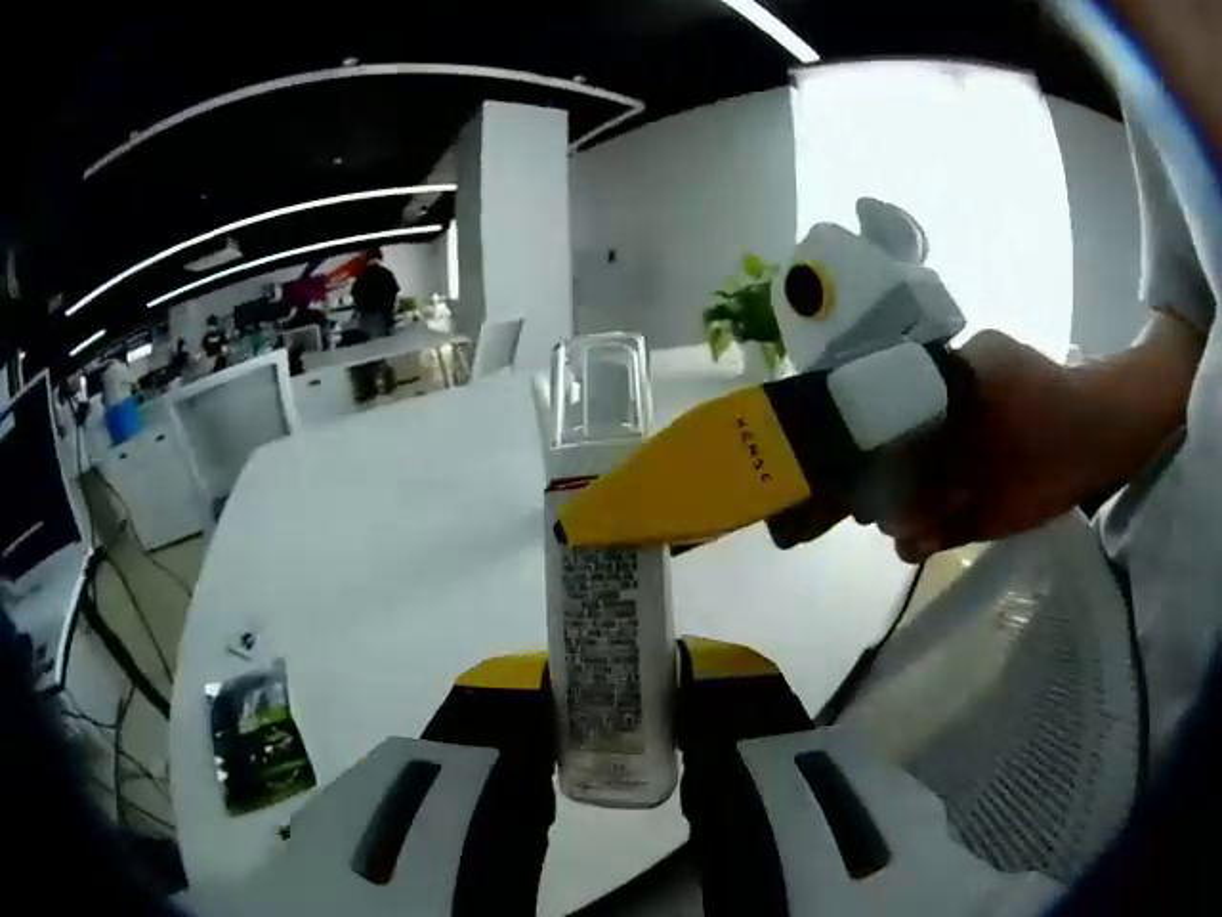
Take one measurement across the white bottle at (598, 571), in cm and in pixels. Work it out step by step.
True span ~ 2.6 cm
Edges: (546, 573), (666, 569)
Span in pixels = sqrt((666 - 546)**2 + (573 - 569)**2) = 120 px
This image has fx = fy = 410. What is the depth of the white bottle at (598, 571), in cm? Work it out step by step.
Depth = focal length * true span / span in pixels = 410 * 2.6 / 120 = 8.9 cm
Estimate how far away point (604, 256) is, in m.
3.400
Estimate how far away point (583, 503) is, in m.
0.075
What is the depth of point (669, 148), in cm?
256.1
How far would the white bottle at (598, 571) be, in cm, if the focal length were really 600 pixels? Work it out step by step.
Depth = focal length * true span / span in pixels = 600 * 2.6 / 120 = 13.0 cm
